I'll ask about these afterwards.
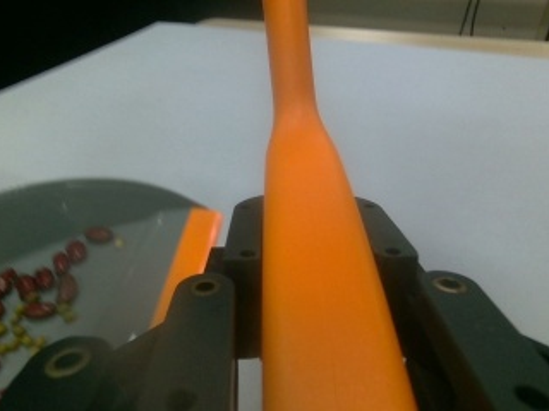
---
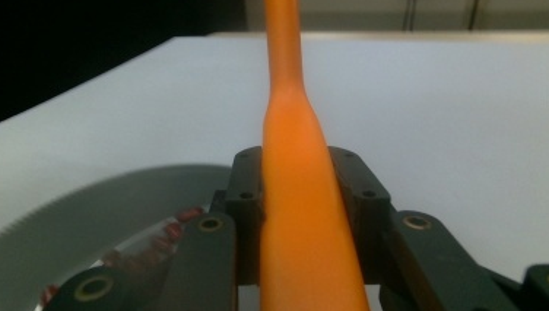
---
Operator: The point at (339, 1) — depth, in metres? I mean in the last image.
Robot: I'd estimate 1.382 meters.
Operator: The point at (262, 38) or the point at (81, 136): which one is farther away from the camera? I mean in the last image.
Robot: The more distant is the point at (262, 38).
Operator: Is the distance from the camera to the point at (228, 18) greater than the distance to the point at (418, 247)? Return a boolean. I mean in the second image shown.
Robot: True
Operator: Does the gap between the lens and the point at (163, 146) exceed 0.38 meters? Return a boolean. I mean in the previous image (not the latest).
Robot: False
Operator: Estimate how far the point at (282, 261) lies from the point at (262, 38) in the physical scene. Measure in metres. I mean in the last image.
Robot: I'd say 0.460 meters.
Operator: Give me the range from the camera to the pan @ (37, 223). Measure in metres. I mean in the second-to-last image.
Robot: I'd say 0.209 meters.
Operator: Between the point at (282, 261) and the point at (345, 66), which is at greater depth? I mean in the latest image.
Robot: The more distant is the point at (345, 66).
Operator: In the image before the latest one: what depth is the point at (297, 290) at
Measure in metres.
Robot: It's roughly 0.075 meters from the lens.
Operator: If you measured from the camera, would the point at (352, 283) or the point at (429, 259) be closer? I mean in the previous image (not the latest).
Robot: The point at (352, 283) is closest.
